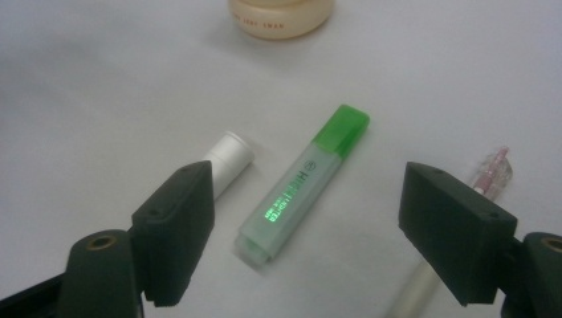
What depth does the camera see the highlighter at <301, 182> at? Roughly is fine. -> roughly 17 cm
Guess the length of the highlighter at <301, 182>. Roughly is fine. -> roughly 12 cm
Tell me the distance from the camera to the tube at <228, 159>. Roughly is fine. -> roughly 18 cm
